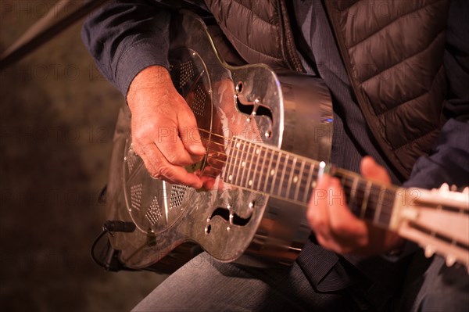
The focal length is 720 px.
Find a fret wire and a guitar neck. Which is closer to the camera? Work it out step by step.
Fret wire: at (238, 161), depth ≈ 114.6 cm
Guitar neck: at (303, 179), depth ≈ 100.9 cm
Comparison: 100.9 < 114.6
Closer to the camera: guitar neck
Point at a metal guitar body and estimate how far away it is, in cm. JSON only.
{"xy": [219, 123], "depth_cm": 122.6}
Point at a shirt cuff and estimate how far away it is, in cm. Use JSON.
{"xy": [137, 63], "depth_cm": 139.4}
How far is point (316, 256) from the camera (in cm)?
120.3
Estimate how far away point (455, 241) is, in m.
0.86
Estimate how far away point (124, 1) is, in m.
1.46
